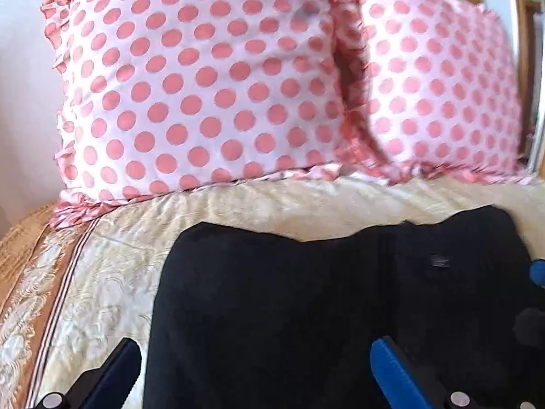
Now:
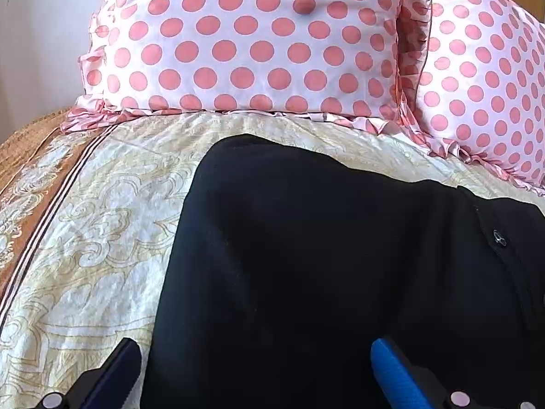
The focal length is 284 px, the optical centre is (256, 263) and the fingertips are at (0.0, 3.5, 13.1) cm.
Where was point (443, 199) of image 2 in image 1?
[377, 247]
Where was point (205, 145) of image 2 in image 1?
[175, 233]
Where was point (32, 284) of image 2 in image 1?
[52, 377]
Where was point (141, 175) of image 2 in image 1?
[124, 271]
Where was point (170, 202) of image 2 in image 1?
[150, 295]
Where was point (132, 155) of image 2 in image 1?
[115, 251]
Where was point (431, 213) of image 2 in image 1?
[367, 263]
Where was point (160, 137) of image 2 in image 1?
[137, 229]
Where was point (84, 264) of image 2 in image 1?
[89, 357]
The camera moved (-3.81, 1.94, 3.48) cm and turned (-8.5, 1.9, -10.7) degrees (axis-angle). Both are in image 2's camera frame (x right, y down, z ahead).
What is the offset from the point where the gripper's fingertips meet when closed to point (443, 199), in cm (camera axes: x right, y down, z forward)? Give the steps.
In image 1: (377, 247)
Lens distortion: too large to triangulate
Depth by eye ≈ 15.8 cm
Right of the camera ≈ 12.7 cm
Down from the camera ≈ -4.3 cm
From the fingertips = (right, down, depth) - fingertips = (12.7, -4.3, 15.8) - (0.0, 3.5, 13.1) = (12.7, -7.8, 2.7) cm
Between the fingers? no
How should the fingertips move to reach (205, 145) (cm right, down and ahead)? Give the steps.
In image 1: (175, 233)
Lens distortion: small
Corrected for the turn = (175, 233) rotated by (8.5, -1.9, 10.7) degrees = (173, 173)
Parallax in x = 173 - 205 = -32 px
Pixels from centre = 173 - 256 = -83 px
Depth = (focal length * move right - pixels from centre * move ahead) / parallax = (284 * (-3.81) - (-83) * 3.48) / (-32) = (-1082.04 - (-288.84)) / (-32) = -793.2 / (-32) = 24.8 cm
Right of the camera ≈ -4.8 cm
Down from the camera ≈ -11.0 cm
From the fingertips = (right, down, depth) - fingertips = (-4.8, -11.0, 24.8) - (0.0, 3.5, 13.1) = (-4.8, -14.5, 11.7) cm
Between the fingers? no
